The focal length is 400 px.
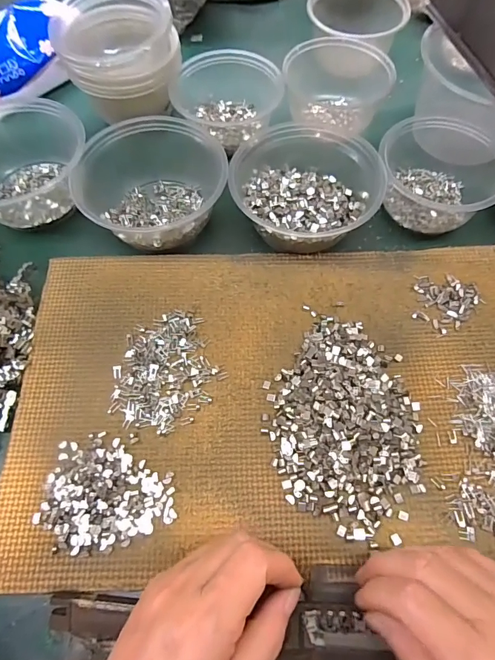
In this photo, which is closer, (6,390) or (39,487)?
(39,487)

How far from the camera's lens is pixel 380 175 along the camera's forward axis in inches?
13.80

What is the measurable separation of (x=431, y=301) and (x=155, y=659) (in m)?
0.316

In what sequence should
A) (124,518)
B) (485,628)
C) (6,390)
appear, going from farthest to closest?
1. (6,390)
2. (124,518)
3. (485,628)

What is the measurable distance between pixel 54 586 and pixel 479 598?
0.251 m

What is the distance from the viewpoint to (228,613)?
191mm

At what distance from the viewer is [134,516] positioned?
27.8cm

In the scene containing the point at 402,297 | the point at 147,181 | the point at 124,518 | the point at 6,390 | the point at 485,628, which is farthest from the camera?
the point at 147,181

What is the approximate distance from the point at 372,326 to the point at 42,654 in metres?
0.329

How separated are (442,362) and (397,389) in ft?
0.165

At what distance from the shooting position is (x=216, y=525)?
27.9cm

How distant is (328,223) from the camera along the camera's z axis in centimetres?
36.1

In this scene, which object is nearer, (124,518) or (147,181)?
(124,518)

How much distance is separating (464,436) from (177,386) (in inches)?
8.76

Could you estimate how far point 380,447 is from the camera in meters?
0.292

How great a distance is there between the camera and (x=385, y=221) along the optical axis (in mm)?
401

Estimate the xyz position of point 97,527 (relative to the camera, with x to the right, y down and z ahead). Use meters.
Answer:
(-0.102, 0.134, 0.273)

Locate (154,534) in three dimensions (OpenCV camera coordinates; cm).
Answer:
(-6.3, 13.9, 27.5)

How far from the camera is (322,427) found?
294 mm

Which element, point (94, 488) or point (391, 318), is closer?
point (94, 488)

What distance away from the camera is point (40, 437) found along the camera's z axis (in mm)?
305

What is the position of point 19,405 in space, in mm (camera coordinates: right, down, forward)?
(-180, 60, 317)

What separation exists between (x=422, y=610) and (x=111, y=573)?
190mm
